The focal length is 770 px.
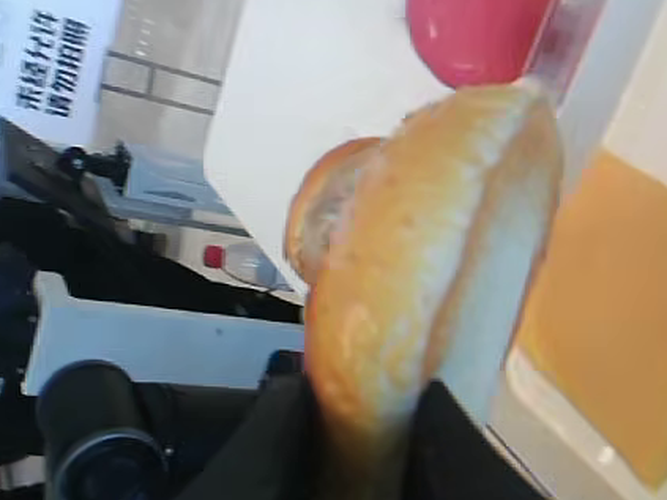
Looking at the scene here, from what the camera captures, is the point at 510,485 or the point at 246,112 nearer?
the point at 510,485

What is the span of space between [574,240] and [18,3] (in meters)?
2.927

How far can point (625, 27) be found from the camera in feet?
1.070

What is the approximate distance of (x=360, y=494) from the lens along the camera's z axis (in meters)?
0.109

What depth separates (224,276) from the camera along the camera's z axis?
1.289 m

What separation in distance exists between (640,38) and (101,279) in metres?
1.044

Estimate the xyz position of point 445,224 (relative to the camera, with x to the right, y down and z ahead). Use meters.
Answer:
(0.015, -0.003, 0.104)

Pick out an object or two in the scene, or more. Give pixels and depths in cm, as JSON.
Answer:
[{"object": "cheese", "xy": [647, 303], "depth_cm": 24.8}]

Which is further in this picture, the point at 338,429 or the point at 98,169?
the point at 98,169

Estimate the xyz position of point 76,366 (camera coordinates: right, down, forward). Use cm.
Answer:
(-17.0, 7.7, 51.6)

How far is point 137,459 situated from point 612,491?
26.8 centimetres

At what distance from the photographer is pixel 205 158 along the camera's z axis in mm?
784

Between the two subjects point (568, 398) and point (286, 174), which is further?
point (286, 174)

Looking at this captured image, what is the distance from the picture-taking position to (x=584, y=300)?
27.1 cm

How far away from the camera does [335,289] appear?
107 millimetres

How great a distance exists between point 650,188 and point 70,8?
9.671ft

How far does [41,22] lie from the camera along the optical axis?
2.854 metres

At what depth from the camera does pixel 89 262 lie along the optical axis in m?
1.240
